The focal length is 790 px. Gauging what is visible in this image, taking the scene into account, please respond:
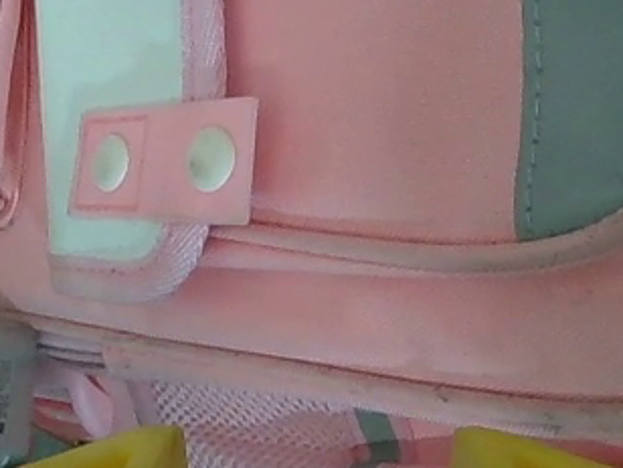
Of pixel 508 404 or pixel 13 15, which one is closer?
pixel 508 404

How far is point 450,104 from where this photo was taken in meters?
0.148

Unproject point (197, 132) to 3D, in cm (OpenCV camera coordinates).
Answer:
(-2.4, -2.2, 16.8)

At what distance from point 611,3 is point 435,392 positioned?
0.284 ft

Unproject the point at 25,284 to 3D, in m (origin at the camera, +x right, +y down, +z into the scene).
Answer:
(-0.082, 0.014, 0.228)

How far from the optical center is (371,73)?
156 millimetres

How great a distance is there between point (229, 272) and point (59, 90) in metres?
0.064

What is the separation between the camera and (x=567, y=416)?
6.16 inches

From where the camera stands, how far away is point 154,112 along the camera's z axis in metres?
0.176

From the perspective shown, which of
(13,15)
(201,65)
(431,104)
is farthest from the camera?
(13,15)

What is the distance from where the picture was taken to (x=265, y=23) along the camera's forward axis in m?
0.166

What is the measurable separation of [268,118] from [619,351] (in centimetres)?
8.3

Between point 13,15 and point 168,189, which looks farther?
point 13,15

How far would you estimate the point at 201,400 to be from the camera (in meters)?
0.222

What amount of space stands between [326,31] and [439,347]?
6.9 centimetres

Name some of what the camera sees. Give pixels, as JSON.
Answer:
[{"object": "mesh side pocket", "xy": [272, 464]}]

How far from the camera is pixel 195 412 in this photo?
0.745ft

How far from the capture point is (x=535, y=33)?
0.445 ft
